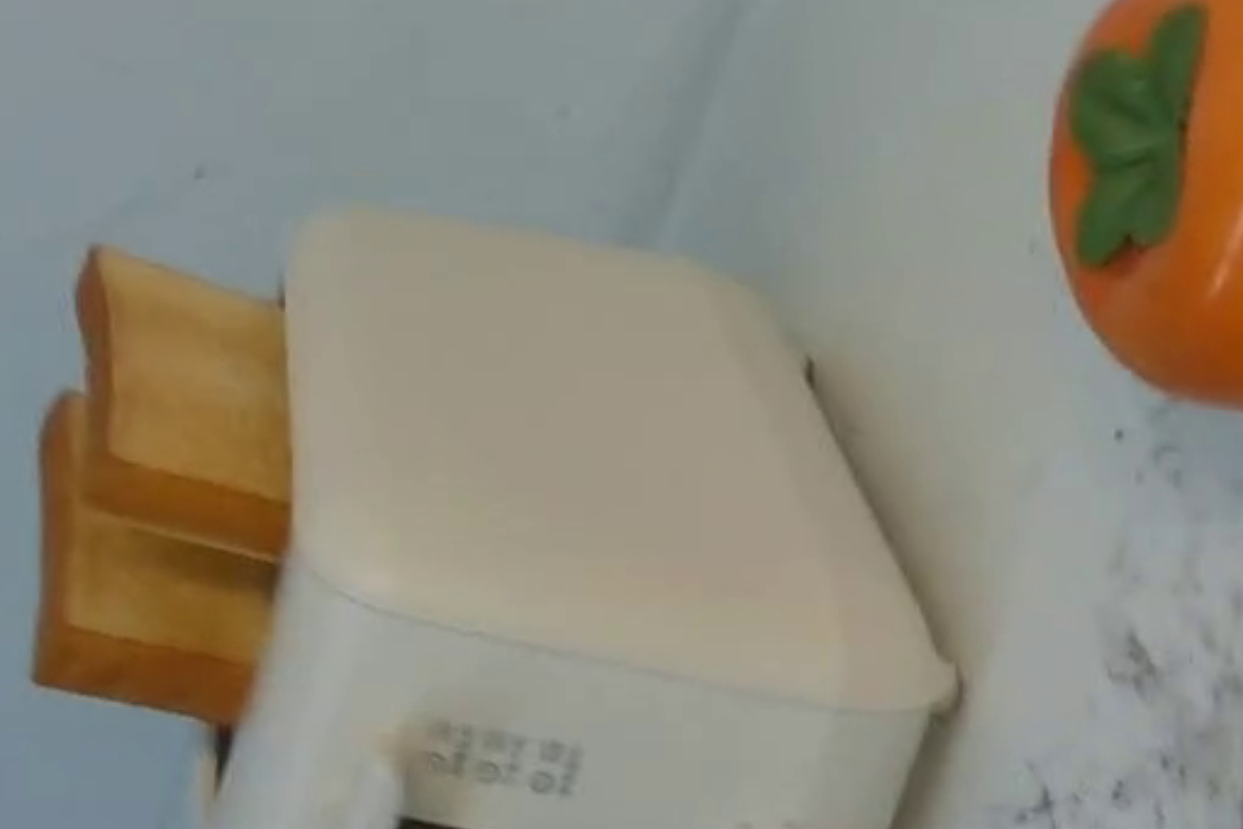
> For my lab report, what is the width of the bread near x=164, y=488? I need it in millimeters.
50 millimeters
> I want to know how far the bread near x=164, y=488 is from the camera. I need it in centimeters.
51.9 centimeters
